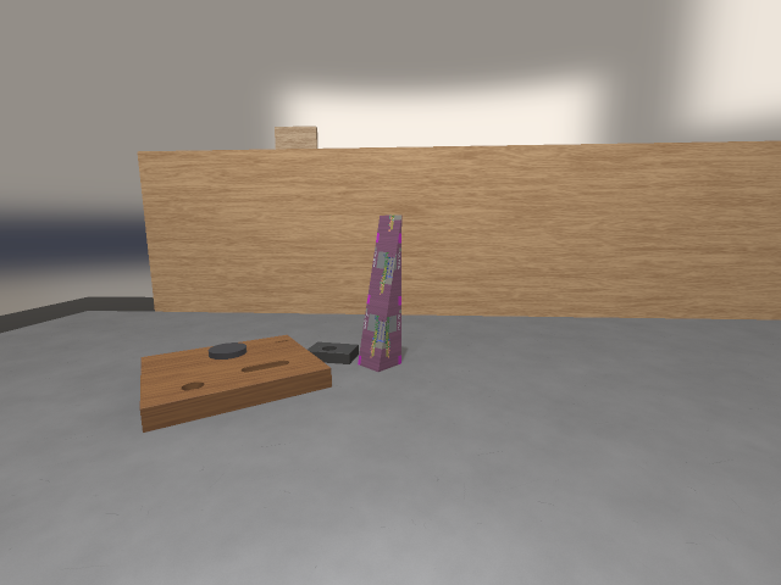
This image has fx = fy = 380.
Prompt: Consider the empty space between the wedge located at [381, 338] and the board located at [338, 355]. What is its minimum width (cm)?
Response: 1.1 centimeters

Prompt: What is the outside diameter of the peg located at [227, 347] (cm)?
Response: 4.6 centimeters

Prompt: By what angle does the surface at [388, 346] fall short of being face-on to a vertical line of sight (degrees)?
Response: 89°

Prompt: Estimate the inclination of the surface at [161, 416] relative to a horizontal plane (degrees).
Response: 90°

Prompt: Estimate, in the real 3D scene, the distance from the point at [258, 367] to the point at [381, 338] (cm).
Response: 15.5 centimeters

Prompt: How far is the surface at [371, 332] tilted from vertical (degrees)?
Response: 12°

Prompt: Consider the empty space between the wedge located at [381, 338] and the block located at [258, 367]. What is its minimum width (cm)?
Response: 6.1 centimeters

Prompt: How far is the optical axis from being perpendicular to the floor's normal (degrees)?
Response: 10°

